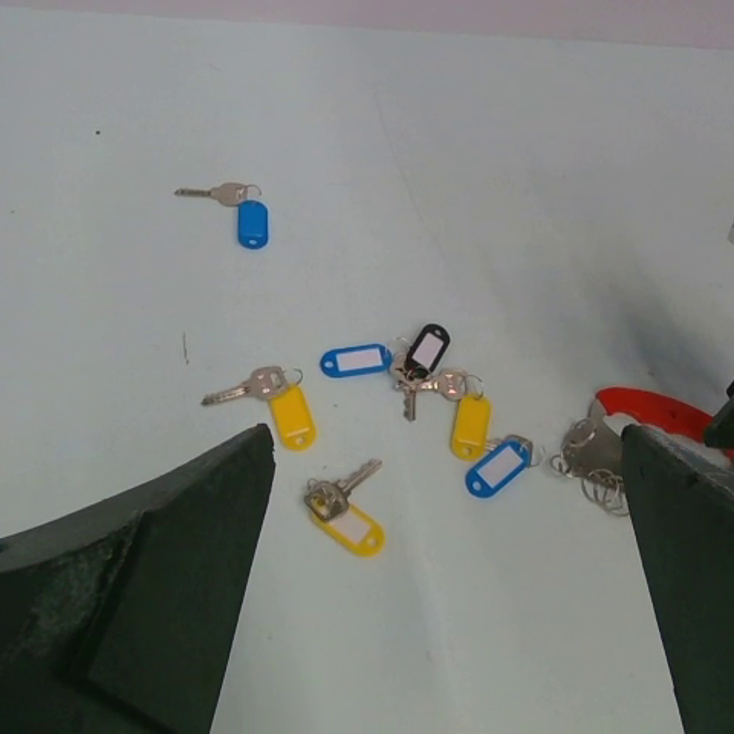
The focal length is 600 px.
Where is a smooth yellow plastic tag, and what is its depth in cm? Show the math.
Position in the image: (471, 424)
Edge pixels: (465, 459), (477, 396)
Apparent size = sqrt((477 - 465)^2 + (459 - 396)^2) = 64 px
True size ≈ 4.5 cm
Depth = focal length * true size / apparent size = 600 * 4.5 / 64 = 42.2 cm
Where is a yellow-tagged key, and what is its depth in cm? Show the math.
Position in the image: (352, 528)
Edge pixels: (338, 542), (361, 511)
Apparent size = sqrt((361 - 338)^2 + (542 - 511)^2) = 39 px
True size ≈ 2.2 cm
Depth = focal length * true size / apparent size = 600 * 2.2 / 39 = 33.8 cm
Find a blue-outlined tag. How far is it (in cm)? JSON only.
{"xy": [509, 459], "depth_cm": 39.2}
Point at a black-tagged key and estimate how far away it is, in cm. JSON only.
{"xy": [427, 350], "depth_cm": 42.0}
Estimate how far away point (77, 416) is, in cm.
35.1
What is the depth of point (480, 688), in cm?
32.2
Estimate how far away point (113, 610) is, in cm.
8.0
